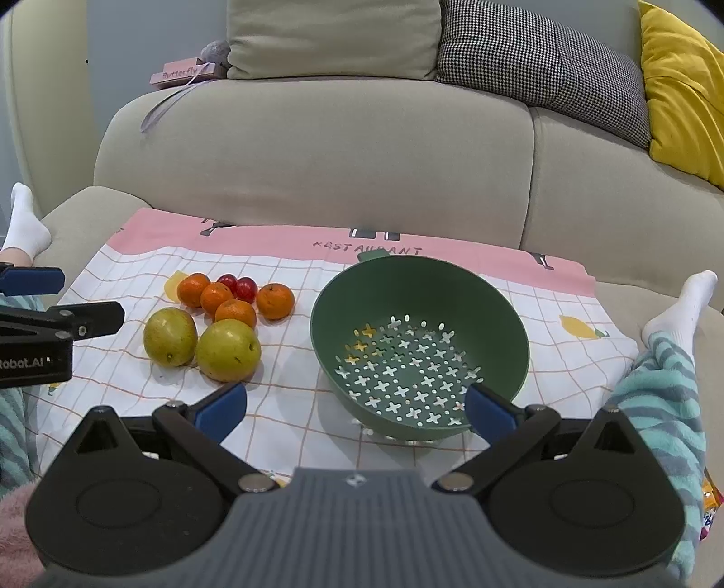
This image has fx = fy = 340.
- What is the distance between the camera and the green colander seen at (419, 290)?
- 373 millimetres.
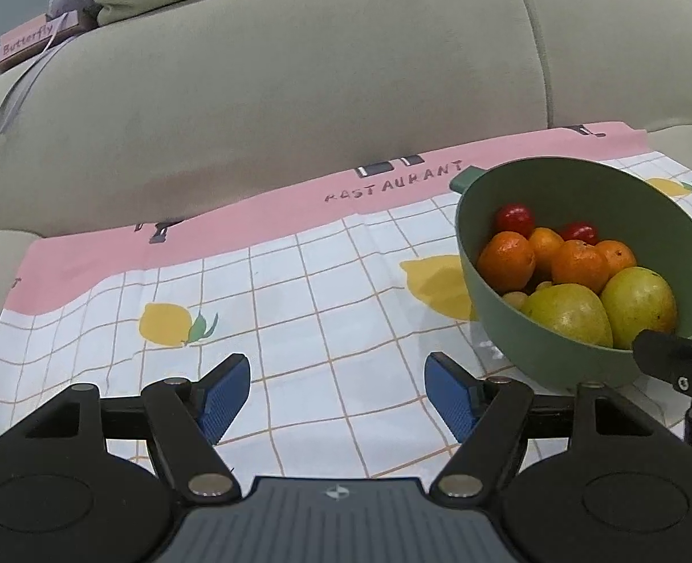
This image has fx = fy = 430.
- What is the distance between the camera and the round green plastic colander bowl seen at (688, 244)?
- 245 millimetres.
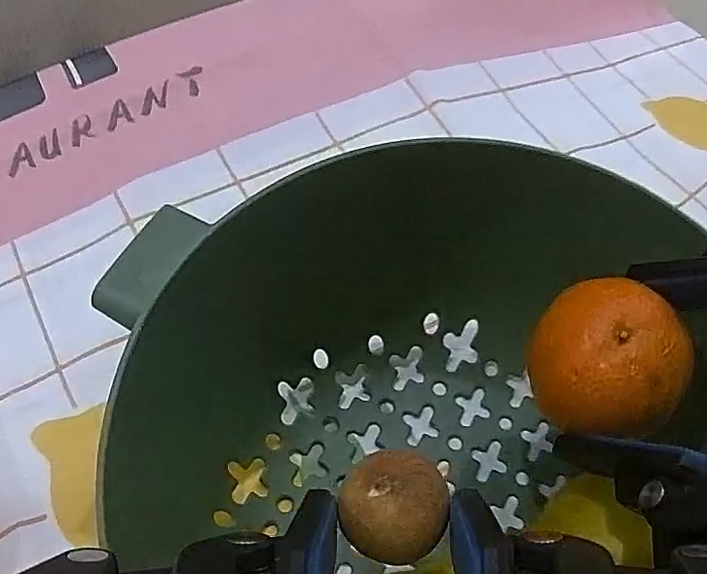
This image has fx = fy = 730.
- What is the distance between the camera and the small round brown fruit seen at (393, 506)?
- 145 millimetres.
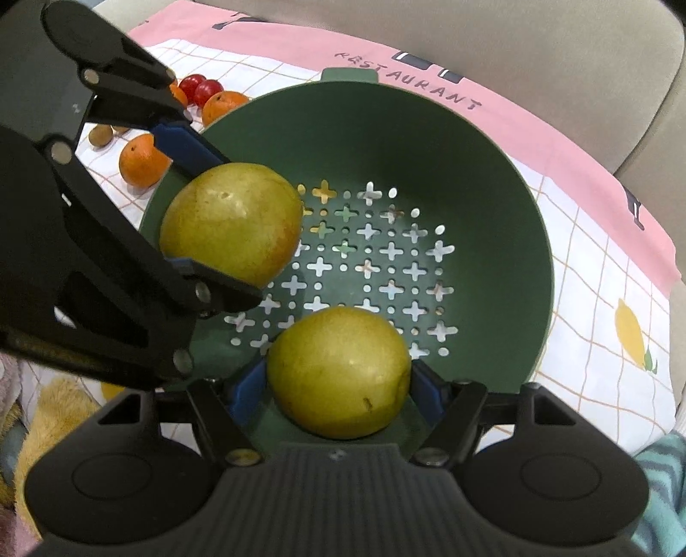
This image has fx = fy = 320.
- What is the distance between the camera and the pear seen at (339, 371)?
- 114 millimetres.
